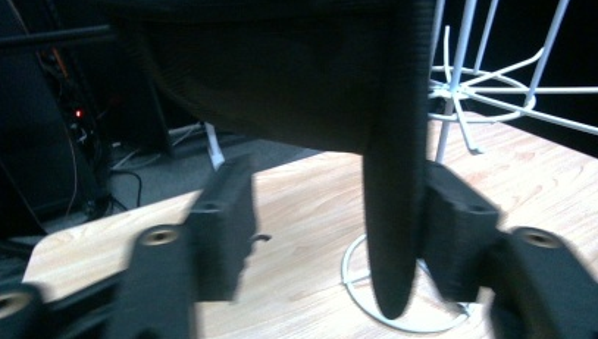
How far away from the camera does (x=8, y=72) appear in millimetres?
1076

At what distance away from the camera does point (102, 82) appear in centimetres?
167.3

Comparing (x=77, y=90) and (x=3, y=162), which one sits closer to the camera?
(x=3, y=162)

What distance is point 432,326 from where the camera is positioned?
29.0cm

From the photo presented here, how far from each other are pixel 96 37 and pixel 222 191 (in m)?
1.250

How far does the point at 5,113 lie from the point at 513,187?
152.1 centimetres

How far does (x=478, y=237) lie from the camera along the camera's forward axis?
2.87 inches

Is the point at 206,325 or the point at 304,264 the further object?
the point at 304,264

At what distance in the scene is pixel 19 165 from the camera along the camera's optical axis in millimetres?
1210

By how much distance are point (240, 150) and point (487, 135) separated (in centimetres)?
146.5

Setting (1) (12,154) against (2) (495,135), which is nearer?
(2) (495,135)

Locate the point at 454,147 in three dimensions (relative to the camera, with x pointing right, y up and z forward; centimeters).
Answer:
(27.4, 3.9, 56.0)

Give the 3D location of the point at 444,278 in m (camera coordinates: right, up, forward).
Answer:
(0.036, -0.027, 0.079)

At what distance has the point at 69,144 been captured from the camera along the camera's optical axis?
4.098ft

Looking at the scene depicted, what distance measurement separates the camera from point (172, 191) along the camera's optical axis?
156.6 centimetres

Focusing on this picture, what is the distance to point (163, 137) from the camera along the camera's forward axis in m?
1.565

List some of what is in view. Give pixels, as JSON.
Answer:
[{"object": "black cap", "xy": [388, 176]}]

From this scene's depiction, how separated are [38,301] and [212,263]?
3.3 centimetres
